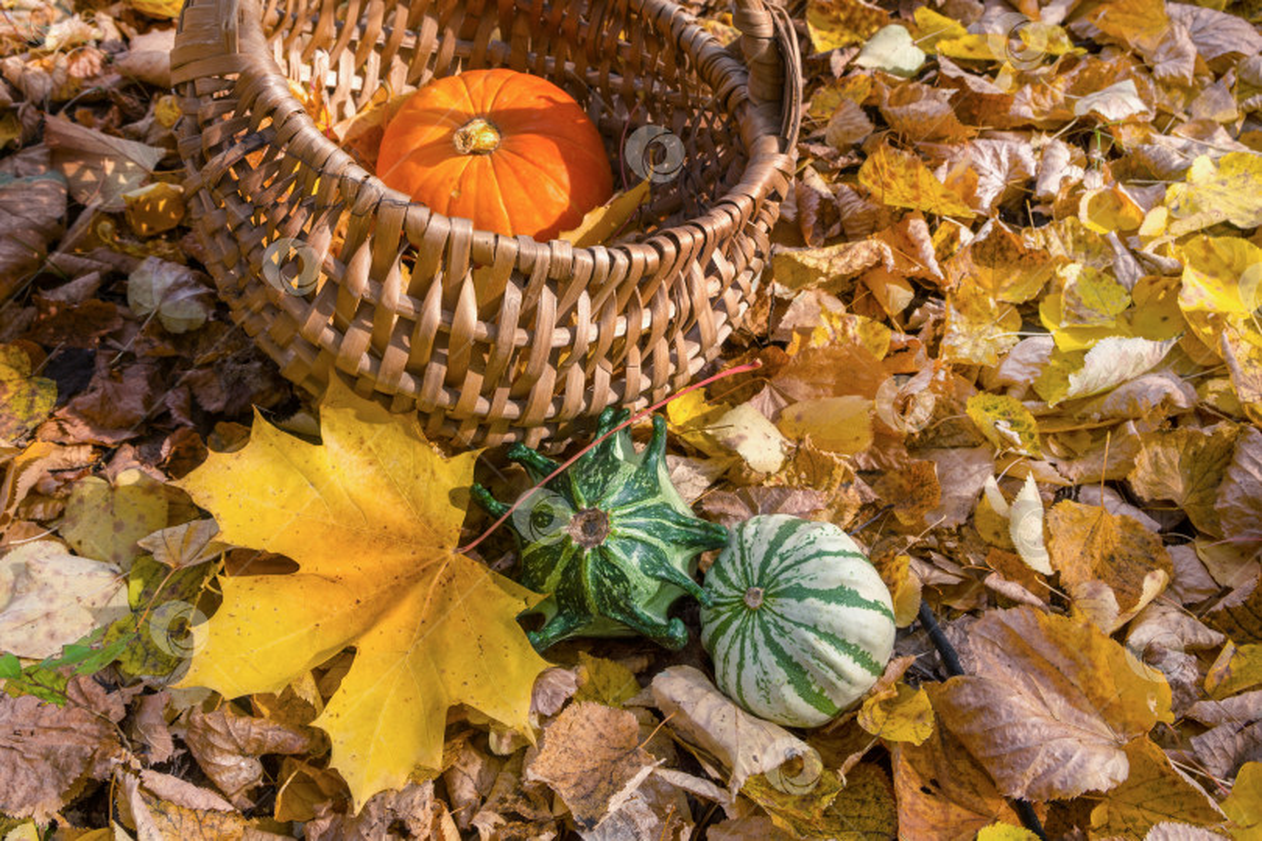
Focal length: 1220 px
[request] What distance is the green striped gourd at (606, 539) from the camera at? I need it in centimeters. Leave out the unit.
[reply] 46.9
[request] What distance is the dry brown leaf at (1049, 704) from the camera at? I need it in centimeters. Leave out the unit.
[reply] 46.2
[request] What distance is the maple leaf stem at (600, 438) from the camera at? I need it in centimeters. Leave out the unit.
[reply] 49.6
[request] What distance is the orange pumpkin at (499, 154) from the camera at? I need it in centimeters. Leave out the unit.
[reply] 56.5
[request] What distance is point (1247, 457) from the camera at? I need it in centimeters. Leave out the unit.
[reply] 52.7
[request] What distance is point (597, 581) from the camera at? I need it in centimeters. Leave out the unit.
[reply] 46.9
